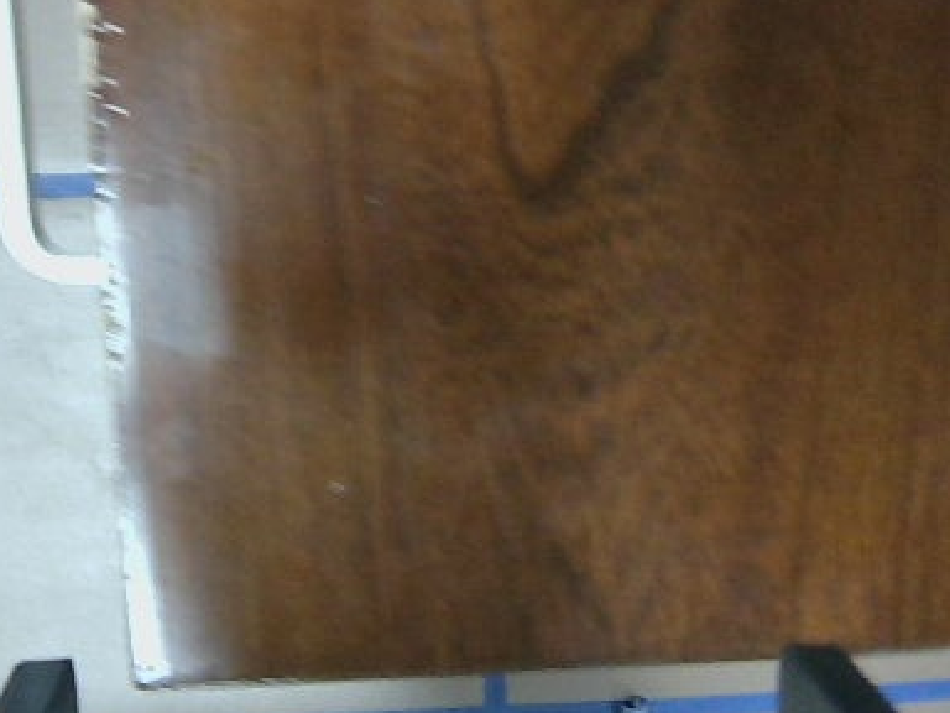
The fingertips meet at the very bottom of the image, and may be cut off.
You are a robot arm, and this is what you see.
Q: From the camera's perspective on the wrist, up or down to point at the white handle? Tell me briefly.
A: The answer is up.
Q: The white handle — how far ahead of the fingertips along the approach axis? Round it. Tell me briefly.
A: Something like 16 centimetres.
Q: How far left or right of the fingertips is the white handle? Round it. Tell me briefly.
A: Maybe 10 centimetres to the left.
